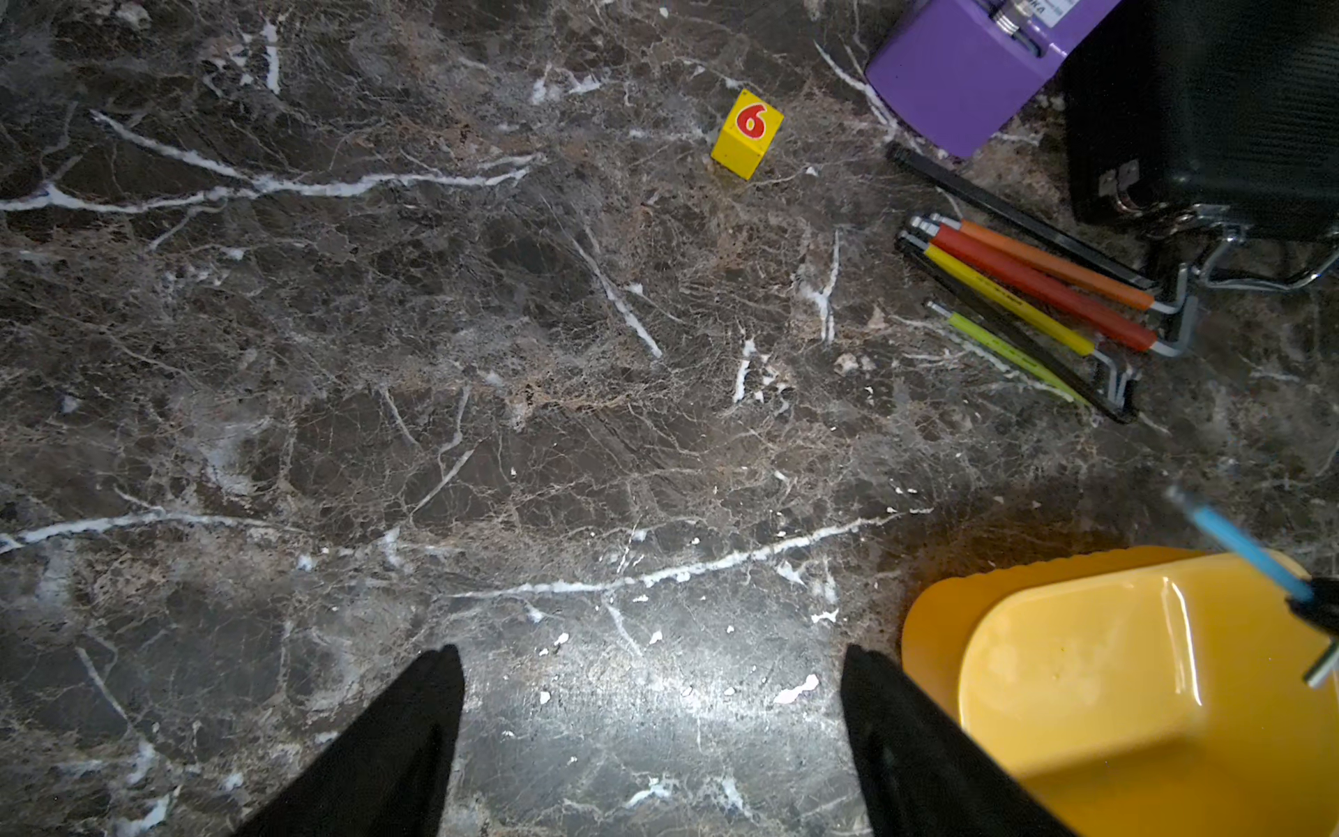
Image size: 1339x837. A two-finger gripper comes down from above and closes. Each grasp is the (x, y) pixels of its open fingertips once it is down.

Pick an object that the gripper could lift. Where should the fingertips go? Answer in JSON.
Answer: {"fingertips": [[707, 123], [775, 167]]}

